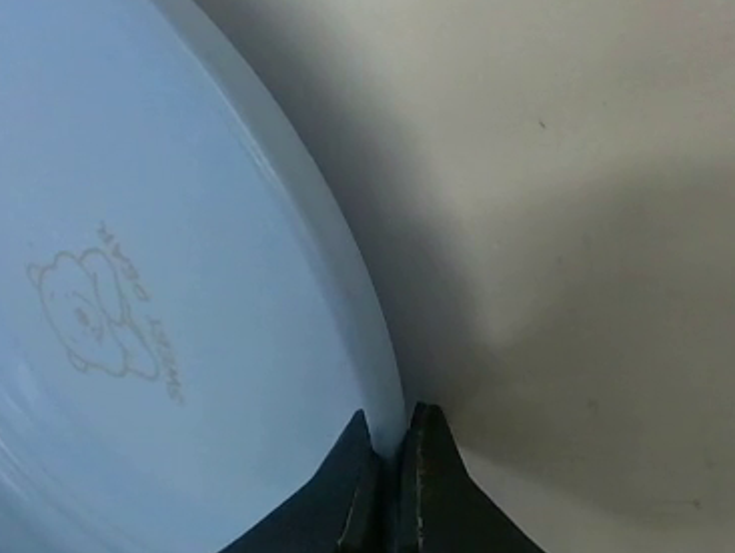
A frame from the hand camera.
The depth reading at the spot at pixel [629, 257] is 11.7 cm.
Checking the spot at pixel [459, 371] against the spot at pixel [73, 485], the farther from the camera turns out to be the spot at pixel [73, 485].
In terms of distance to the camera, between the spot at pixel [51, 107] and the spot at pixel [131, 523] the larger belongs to the spot at pixel [131, 523].
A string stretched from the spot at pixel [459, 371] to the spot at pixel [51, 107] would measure 10.0 cm.
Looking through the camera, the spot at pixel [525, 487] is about 14.5 cm away.
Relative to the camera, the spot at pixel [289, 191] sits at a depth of 12.5 cm.
